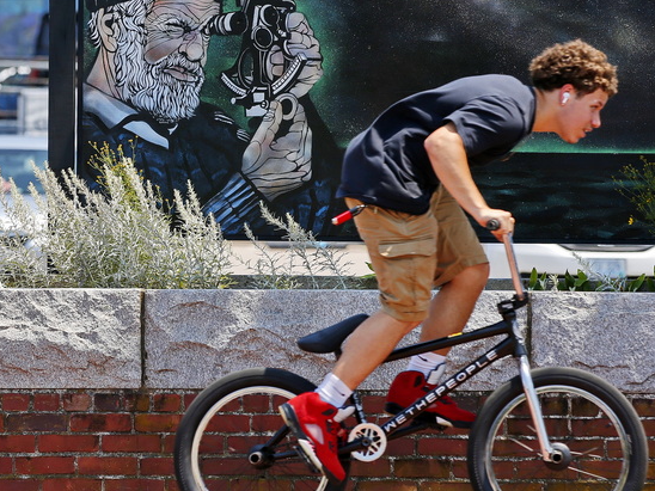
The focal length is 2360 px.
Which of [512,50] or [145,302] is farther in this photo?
[512,50]

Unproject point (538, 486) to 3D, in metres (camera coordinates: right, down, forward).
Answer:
(0.84, 0.96, 9.36)

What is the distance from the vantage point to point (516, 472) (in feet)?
30.7

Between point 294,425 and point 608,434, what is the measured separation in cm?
120

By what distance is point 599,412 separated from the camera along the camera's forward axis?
352 inches

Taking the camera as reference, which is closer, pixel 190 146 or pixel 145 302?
pixel 145 302

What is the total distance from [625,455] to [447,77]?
489 centimetres

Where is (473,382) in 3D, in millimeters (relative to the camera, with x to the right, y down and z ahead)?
(641, 602, 10337)

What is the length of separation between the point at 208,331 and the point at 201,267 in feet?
2.92

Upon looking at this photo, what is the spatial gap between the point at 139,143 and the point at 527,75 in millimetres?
2212

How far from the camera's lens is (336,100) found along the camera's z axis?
13348mm

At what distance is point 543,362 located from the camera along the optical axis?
10.2 m

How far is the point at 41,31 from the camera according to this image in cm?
5810

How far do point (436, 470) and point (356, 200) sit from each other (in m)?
1.85

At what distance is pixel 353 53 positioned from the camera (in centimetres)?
1331

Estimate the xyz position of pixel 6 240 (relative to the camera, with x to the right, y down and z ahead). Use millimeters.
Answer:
(-1601, -24, 11819)

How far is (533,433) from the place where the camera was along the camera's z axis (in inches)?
354

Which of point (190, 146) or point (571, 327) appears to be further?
point (190, 146)

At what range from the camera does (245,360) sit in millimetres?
10381

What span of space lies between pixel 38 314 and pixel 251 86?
323 cm

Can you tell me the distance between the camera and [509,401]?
29.0ft
